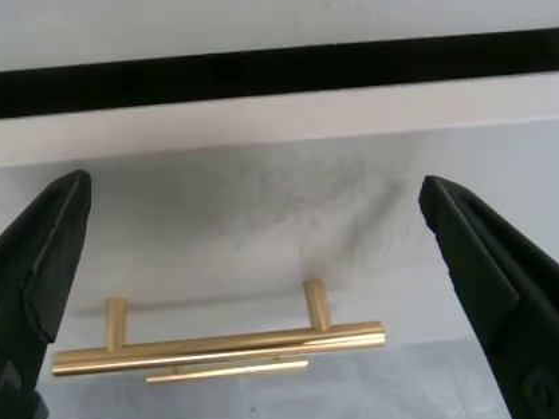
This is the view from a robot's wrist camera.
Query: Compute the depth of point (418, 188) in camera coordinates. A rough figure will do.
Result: 0.17 m
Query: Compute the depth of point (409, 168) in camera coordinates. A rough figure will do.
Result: 0.16 m
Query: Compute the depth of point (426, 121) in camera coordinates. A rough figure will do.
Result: 0.14 m
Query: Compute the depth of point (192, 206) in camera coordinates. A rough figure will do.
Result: 0.16 m
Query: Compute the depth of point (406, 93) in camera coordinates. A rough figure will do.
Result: 0.15 m
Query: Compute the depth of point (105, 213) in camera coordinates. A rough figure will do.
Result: 0.15 m
